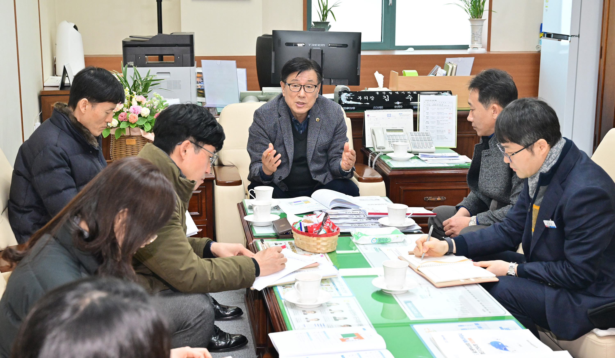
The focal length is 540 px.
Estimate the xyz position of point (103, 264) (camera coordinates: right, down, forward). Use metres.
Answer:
(-0.44, 0.18, 1.17)

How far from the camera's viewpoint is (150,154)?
1.73 metres

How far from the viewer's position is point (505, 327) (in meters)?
1.34

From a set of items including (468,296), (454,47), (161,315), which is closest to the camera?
(161,315)

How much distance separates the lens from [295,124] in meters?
2.92

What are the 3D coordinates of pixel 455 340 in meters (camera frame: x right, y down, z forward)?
(0.34, 0.37, 1.25)

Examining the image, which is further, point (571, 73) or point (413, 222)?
point (571, 73)

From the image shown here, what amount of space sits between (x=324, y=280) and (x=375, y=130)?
1.91m

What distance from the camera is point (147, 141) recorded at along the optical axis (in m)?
2.92

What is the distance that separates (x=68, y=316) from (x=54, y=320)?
0.02 meters

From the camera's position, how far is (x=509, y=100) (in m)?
2.35

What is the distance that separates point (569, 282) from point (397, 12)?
15.1 ft

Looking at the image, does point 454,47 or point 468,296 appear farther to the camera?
point 454,47

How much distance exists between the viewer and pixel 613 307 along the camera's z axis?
1526mm

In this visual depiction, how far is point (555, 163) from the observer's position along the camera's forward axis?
1.70 m

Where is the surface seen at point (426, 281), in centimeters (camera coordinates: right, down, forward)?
(36, 31, 163)

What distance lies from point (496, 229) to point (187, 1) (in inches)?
149

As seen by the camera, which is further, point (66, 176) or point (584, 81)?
point (584, 81)

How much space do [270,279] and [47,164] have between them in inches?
41.4

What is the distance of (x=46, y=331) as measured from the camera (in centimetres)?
63

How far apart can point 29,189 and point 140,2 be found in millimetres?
3405

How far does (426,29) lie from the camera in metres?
5.81

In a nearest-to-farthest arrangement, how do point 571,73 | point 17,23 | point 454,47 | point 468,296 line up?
point 468,296, point 17,23, point 571,73, point 454,47
